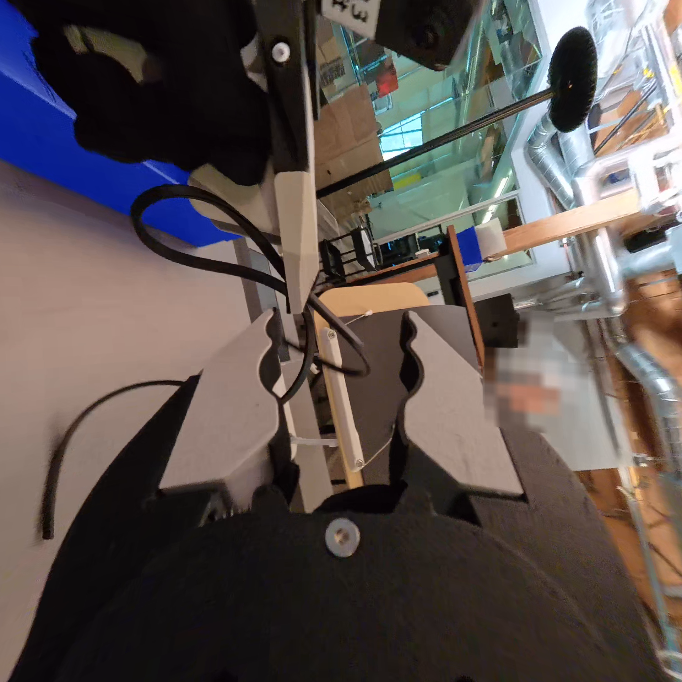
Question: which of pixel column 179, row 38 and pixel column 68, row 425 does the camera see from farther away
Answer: pixel column 68, row 425

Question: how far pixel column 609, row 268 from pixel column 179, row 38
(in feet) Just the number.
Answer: 11.1

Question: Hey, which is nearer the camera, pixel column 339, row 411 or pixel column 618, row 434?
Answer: pixel column 339, row 411

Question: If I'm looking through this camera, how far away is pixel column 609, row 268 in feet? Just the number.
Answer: 8.0

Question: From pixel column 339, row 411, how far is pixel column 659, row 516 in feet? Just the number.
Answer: 18.9

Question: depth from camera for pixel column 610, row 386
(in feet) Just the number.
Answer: 11.4

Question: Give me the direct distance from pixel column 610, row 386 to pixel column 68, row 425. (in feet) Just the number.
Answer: 15.8

